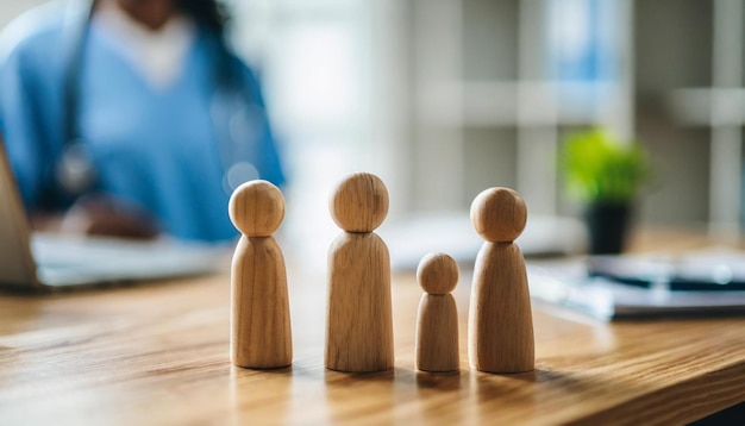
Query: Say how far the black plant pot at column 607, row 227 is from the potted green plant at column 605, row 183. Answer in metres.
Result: 0.07 meters
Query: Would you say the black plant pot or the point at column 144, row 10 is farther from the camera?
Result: The point at column 144, row 10
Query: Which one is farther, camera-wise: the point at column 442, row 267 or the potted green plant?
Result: The potted green plant
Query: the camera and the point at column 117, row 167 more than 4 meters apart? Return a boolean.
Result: False
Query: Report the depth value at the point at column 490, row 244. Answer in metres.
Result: 1.05 meters
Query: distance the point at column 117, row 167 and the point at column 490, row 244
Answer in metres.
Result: 1.29 meters
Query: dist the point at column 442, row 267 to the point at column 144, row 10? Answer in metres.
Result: 1.36 meters
